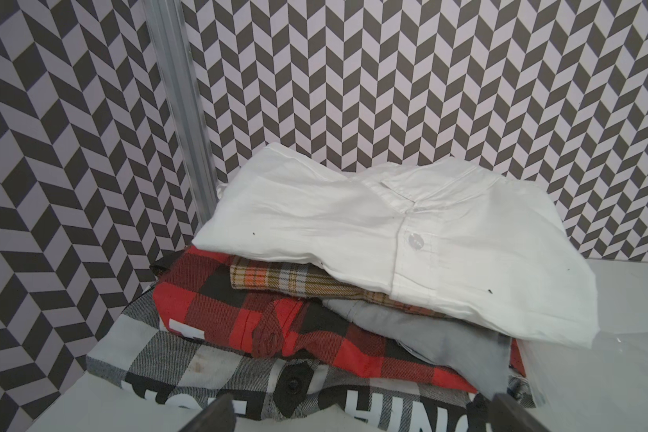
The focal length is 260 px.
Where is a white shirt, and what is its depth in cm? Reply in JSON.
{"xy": [444, 235], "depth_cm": 19.3}
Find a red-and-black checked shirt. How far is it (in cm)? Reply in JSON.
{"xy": [262, 323], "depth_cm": 19.5}
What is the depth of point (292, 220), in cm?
18.4
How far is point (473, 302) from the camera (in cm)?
16.2
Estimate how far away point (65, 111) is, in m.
0.243
